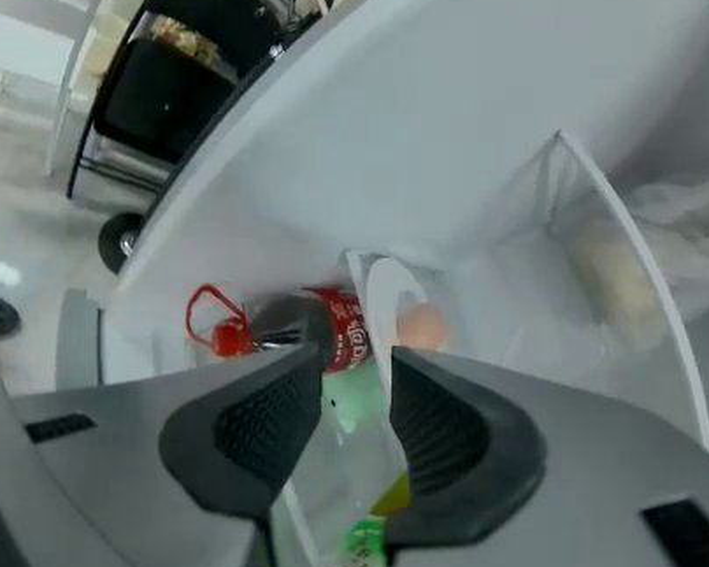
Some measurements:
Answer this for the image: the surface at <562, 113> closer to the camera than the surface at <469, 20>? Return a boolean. false
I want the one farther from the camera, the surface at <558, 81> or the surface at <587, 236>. Between the surface at <558, 81> and the surface at <587, 236>, the more distant from the lens is the surface at <587, 236>.
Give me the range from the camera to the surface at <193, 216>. The surface at <193, 216> has a depth from the camera of 14.5 centimeters.
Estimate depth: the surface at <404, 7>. From the lens, the surface at <404, 7> is about 6.0 centimeters away.
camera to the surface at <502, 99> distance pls From the lens, the surface at <502, 99> is about 10.8 centimeters away.
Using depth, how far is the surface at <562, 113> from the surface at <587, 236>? The 3D distance between the surface at <562, 113> and the surface at <587, 236> comes to 22.6 centimeters.
